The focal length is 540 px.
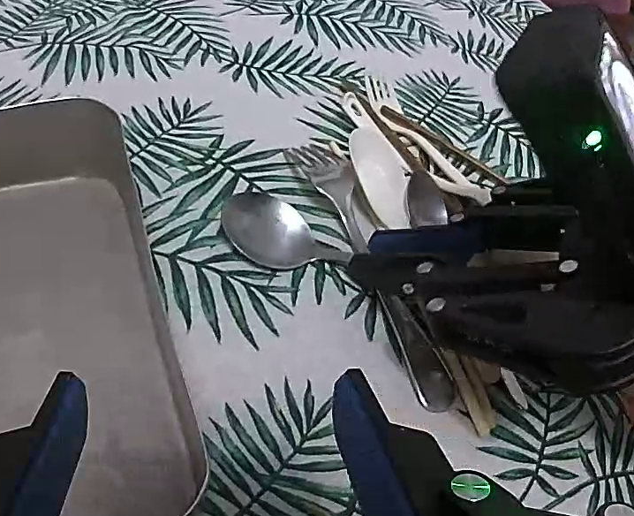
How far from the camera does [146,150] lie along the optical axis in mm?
305

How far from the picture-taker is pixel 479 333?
7.29 inches

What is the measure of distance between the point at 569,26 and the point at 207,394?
0.644ft

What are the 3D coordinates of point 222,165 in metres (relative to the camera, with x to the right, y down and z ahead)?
(-0.054, -0.054, 0.308)

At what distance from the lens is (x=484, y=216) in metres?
0.247

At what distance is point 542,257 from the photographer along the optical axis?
241mm

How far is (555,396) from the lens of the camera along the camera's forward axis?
0.258 metres

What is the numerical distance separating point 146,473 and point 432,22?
1.504 feet

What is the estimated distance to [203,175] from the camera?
300 millimetres

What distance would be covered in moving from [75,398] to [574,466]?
235mm

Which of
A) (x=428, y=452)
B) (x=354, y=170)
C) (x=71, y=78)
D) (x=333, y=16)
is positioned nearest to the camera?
(x=428, y=452)

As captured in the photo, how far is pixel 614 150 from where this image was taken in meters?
0.132

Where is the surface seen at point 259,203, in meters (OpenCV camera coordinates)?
(-0.031, -0.029, 0.292)

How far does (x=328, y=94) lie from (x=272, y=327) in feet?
0.633

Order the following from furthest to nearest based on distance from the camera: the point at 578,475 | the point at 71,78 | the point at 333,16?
the point at 333,16 → the point at 71,78 → the point at 578,475

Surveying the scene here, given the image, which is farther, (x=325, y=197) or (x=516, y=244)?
(x=325, y=197)

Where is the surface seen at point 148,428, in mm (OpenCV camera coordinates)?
(-67, 71, 209)

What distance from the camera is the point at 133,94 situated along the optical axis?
0.334 meters

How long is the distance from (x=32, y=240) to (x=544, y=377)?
0.789ft

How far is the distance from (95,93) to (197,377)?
0.707ft

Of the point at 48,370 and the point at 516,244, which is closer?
the point at 48,370

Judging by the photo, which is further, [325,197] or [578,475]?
[325,197]

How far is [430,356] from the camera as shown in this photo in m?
0.257
